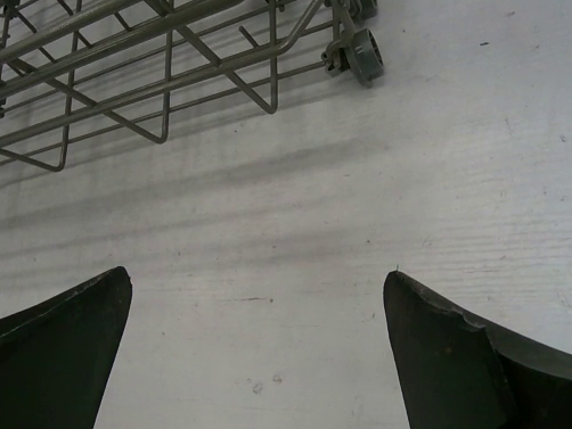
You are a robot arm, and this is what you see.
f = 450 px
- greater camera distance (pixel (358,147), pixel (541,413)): pixel (358,147)
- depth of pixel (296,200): 29.7 centimetres
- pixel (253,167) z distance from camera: 31.9 centimetres
